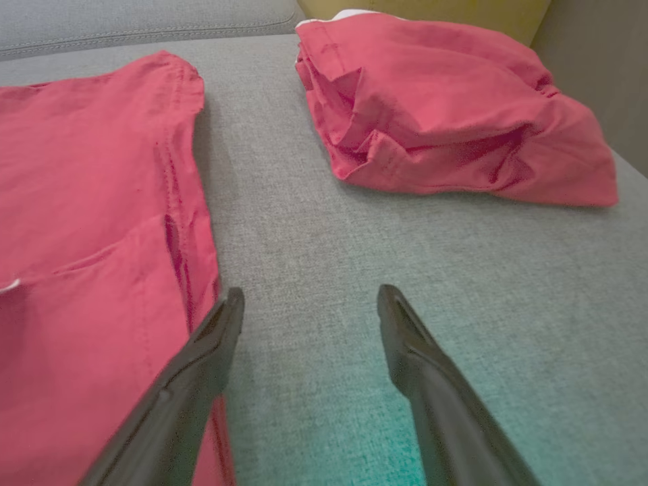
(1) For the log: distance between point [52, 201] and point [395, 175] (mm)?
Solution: Straight line: 152 mm.
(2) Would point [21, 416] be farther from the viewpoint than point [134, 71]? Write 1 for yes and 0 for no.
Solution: 0
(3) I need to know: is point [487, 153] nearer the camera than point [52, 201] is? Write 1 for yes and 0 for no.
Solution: 0
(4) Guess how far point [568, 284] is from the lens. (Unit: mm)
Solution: Its depth is about 146 mm.
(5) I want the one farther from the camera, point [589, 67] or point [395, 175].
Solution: I'd go with point [589, 67].
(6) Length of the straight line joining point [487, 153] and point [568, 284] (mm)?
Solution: roughly 68 mm
